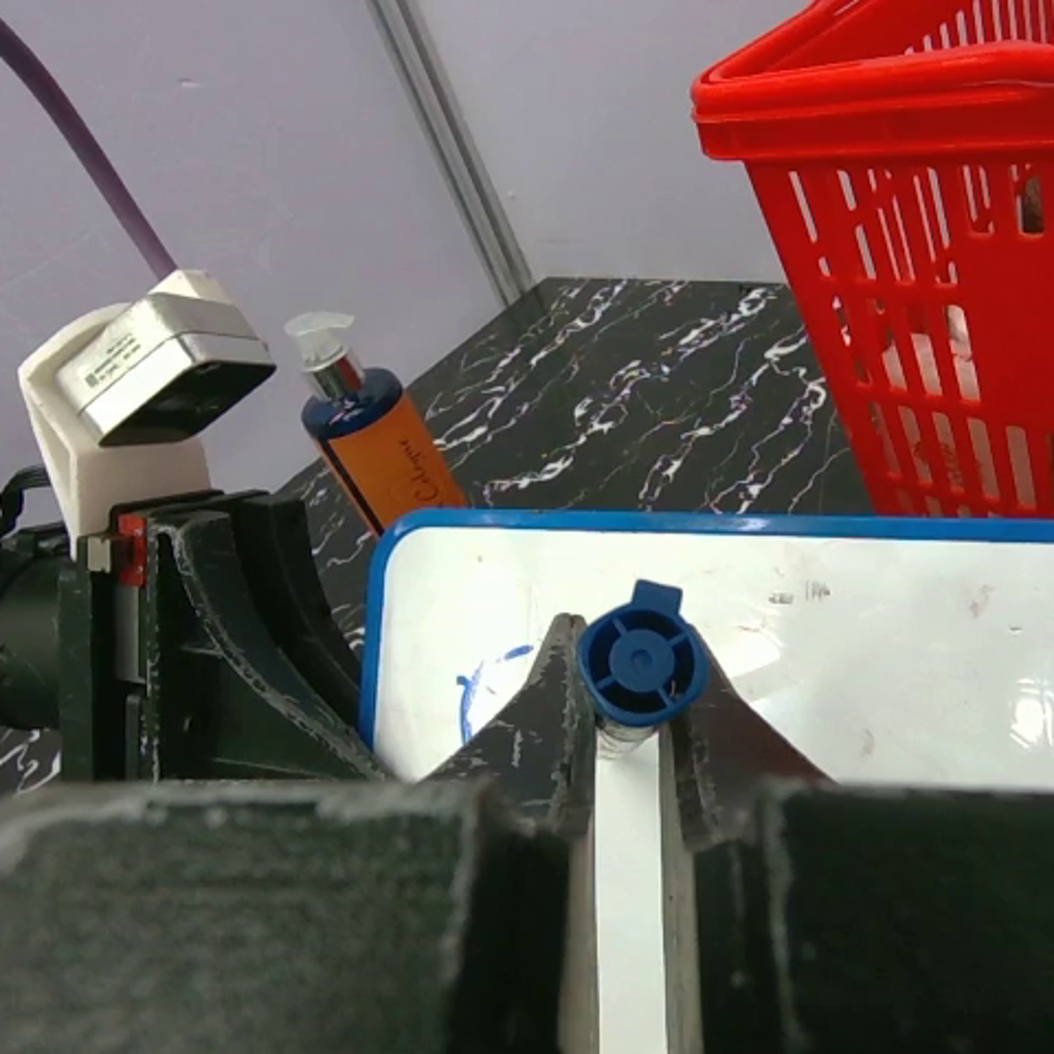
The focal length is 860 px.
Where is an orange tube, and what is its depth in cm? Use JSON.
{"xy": [378, 440], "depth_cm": 44.7}
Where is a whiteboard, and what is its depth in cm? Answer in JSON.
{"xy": [991, 662], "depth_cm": 20.8}
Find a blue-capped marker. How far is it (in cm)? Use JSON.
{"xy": [640, 666], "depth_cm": 9.3}
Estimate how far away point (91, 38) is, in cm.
57.9
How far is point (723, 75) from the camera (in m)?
0.290
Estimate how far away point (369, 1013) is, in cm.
3.3
